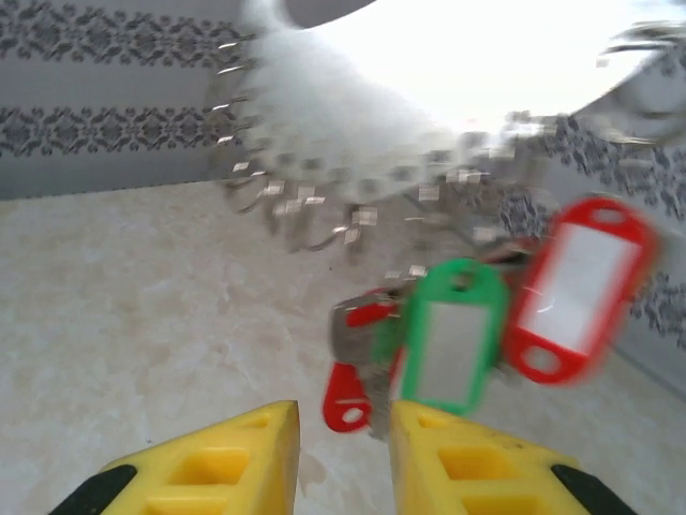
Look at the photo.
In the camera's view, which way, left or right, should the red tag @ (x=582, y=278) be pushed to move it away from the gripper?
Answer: right
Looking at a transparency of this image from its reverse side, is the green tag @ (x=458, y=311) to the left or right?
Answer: left
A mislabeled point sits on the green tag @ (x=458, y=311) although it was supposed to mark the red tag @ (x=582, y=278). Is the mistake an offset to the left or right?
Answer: left
